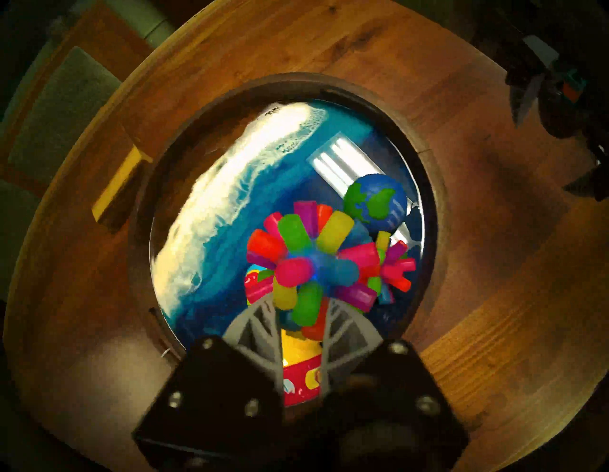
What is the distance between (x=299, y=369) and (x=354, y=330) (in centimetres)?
13.2

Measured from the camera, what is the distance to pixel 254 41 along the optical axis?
0.393 m

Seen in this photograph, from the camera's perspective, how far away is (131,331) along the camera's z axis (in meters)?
0.359

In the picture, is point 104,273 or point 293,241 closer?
point 293,241

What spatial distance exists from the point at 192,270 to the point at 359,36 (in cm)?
45.5

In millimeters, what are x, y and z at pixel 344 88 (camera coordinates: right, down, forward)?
(50, -182, 267)

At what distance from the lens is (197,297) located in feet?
1.032

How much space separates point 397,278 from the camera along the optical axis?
0.201m

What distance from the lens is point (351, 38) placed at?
335 mm

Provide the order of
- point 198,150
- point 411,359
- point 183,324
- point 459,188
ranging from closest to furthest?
1. point 411,359
2. point 459,188
3. point 183,324
4. point 198,150

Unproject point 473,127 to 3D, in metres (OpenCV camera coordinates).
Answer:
(0.220, -0.143, 0.265)

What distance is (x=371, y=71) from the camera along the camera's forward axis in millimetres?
315

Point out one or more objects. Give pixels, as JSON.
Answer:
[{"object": "ball", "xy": [310, 260]}]

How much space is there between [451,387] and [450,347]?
0.154ft

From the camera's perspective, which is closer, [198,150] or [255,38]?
[198,150]

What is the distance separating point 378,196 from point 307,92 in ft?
0.662

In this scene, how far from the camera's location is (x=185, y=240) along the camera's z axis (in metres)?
0.335

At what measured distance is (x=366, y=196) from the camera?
0.692 feet
